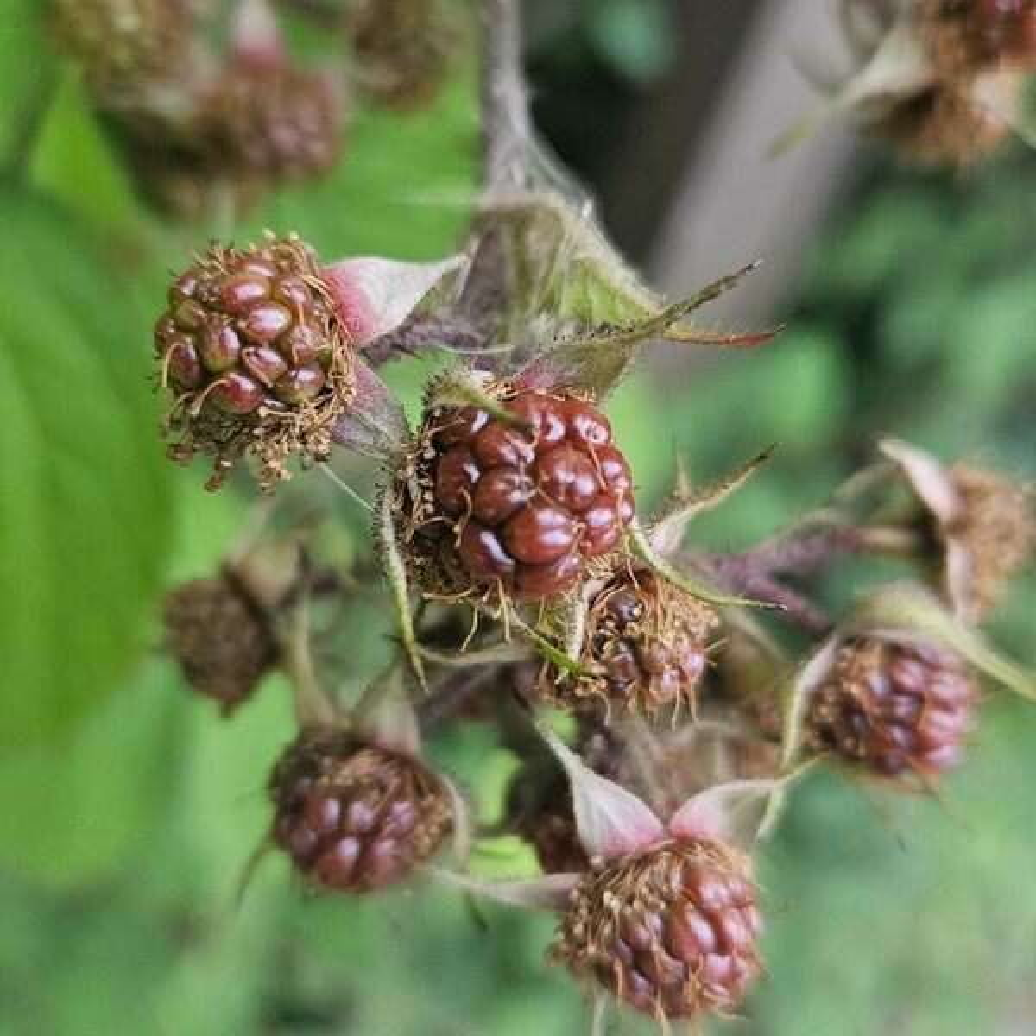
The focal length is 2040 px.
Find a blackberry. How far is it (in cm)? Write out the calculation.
Position in the image: (254, 358)
Opposite edges: (252, 247), (265, 486)
Span in the image = sqrt((265 - 252)**2 + (486 - 247)**2) = 239 px
Actual span ~ 1.4 cm
Depth = focal length * actual span / span in the image = 2040 * 1.4 / 239 = 11.9 cm
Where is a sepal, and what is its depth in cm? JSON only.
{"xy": [380, 290], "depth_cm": 12.1}
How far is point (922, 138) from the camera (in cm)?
16.5
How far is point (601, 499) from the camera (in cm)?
11.6
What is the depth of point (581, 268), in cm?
13.3
